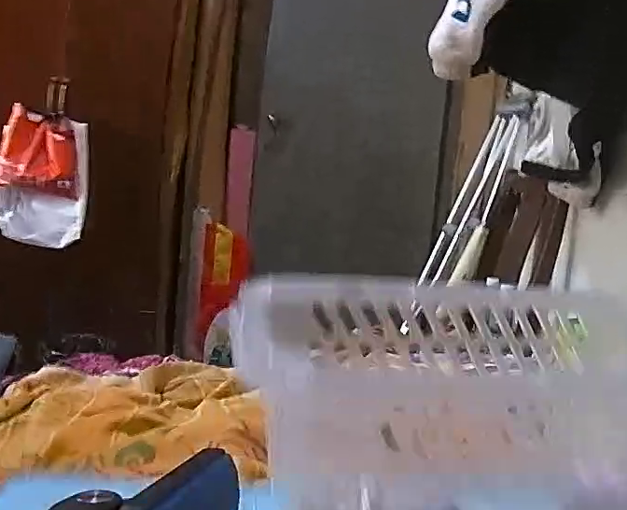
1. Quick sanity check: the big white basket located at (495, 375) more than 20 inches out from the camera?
Nope
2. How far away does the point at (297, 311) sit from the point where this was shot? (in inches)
17.3
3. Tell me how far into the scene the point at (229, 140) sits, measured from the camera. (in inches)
109.1
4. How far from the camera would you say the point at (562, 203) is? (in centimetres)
162.5
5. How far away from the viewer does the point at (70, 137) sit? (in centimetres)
226.0
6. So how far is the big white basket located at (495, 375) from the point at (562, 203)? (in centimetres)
146.8
